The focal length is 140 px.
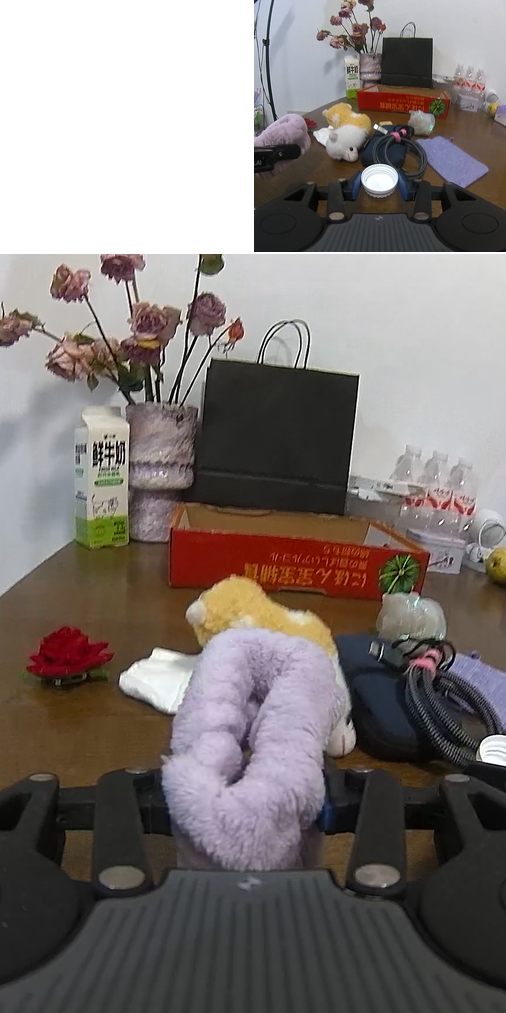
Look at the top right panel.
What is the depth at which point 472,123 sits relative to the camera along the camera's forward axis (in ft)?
1.45

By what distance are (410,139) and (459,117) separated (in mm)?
357

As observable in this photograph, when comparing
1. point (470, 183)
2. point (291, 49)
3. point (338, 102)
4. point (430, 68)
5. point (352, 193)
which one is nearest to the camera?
point (352, 193)

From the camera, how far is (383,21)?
0.69 meters

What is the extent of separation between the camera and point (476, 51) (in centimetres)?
58.6

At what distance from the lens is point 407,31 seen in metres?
0.68

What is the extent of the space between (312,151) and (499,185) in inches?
14.63

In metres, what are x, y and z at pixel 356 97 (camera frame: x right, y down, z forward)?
(-0.127, -0.152, 0.763)

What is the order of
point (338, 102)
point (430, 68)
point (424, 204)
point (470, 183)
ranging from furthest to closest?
point (338, 102) → point (430, 68) → point (470, 183) → point (424, 204)

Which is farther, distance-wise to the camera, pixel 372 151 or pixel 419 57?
pixel 419 57

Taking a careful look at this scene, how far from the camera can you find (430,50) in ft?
1.89

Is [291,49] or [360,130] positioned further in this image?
[291,49]

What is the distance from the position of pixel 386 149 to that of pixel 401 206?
0.09m

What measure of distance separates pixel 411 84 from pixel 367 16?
52.4cm

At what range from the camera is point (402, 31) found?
0.67 meters

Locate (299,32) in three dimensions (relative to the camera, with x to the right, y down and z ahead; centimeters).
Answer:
(-65.4, -78.7, 86.0)

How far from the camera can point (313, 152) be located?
0.895ft

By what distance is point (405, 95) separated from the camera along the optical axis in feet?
1.55

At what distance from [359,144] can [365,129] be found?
0.127 feet

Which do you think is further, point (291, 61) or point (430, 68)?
point (291, 61)

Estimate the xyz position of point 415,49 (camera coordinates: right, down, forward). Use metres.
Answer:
(0.166, -0.372, 0.608)

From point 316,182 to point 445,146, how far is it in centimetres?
25.1

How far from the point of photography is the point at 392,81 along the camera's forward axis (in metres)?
0.70
